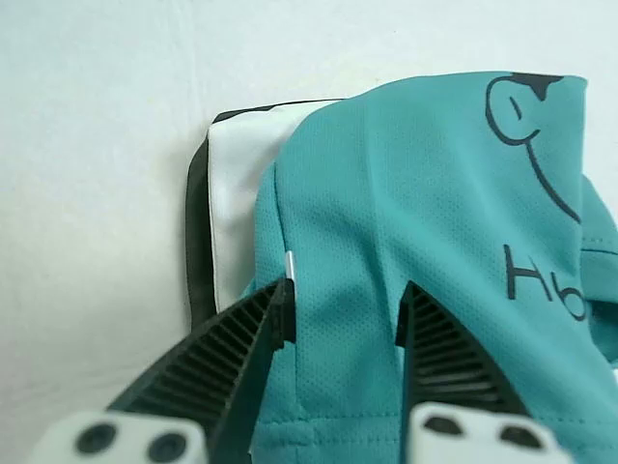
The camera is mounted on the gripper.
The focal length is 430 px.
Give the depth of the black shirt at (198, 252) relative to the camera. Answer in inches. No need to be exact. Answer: It's 8 in away.
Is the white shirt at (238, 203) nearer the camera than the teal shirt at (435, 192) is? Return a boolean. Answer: false
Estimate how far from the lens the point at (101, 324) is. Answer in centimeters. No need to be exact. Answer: 20 cm from the camera.
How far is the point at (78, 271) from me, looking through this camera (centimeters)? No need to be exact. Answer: Roughly 20 cm.
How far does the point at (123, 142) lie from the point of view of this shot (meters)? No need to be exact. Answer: Estimated at 0.22 m.
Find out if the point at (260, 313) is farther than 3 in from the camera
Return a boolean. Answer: true
